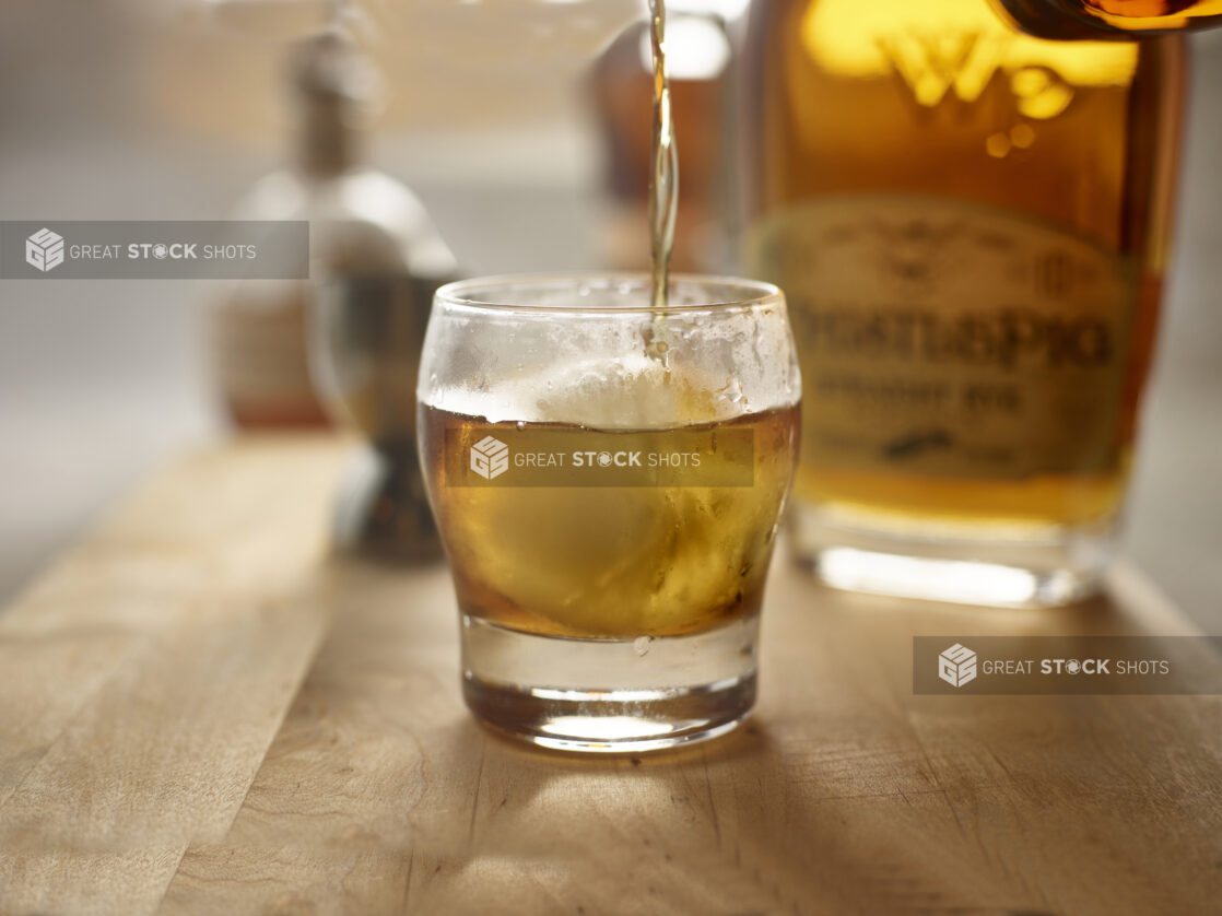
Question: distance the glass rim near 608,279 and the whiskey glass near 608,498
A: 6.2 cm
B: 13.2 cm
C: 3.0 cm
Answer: A

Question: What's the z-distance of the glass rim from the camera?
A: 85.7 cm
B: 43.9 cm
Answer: B

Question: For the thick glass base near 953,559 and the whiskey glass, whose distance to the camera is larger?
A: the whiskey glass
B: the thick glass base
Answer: B

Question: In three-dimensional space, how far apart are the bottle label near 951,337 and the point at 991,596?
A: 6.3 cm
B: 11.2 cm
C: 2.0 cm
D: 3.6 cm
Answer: A

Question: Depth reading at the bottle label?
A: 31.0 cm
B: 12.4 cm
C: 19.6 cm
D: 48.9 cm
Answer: D

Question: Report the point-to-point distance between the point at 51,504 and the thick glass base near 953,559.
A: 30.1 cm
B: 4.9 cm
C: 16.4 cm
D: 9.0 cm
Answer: A

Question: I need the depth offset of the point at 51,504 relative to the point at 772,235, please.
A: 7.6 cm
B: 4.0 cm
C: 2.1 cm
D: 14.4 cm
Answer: D

